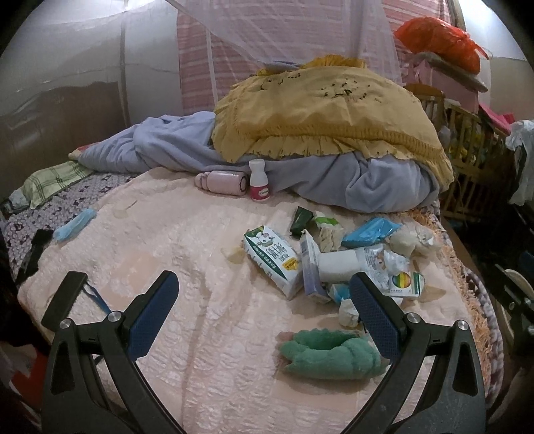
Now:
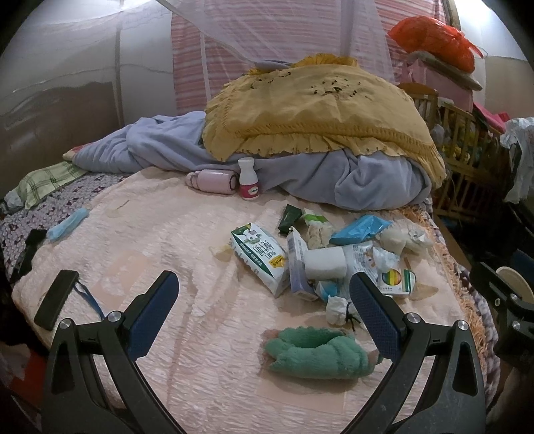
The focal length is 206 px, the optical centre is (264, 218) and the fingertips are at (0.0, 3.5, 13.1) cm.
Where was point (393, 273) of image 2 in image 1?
[403, 275]
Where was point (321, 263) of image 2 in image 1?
[334, 266]
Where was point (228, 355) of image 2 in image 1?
[243, 357]
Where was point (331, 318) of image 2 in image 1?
[343, 320]
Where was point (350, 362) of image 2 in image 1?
[364, 362]
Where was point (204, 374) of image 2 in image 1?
[219, 377]
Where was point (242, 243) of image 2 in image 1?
[255, 246]
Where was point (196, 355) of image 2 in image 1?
[210, 357]
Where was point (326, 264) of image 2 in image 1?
[339, 267]
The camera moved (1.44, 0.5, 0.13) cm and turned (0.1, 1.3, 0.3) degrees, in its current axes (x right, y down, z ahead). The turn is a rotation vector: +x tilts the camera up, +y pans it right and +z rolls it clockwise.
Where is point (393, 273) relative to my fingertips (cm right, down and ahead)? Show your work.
Match in image 1: (403, 275)
Lens distortion: too large to triangulate
Estimated depth ~ 27.1 cm
Right of the camera ~ 20.5 cm
Down from the camera ~ 8.7 cm
From the fingertips = (right, down, depth) - fingertips = (20.5, 8.7, 27.1) - (0.0, 3.5, 13.1) = (20.5, 5.2, 14.0) cm
Would the fingertips close on that exact spot? no
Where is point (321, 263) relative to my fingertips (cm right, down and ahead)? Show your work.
Match in image 1: (334, 266)
Lens distortion: small
Without the rotation = (334, 266) rotated by (-0.1, -1.3, -0.3) degrees = (329, 266)
Parallax in x = 329 - 321 = 8 px, too small to triangulate
Estimated depth ~ 27.1 cm
Right of the camera ~ 7.8 cm
Down from the camera ~ 6.2 cm
From the fingertips = (right, down, depth) - fingertips = (7.8, 6.2, 27.1) - (0.0, 3.5, 13.1) = (7.8, 2.7, 14.0) cm
Would the fingertips close on that exact spot? no
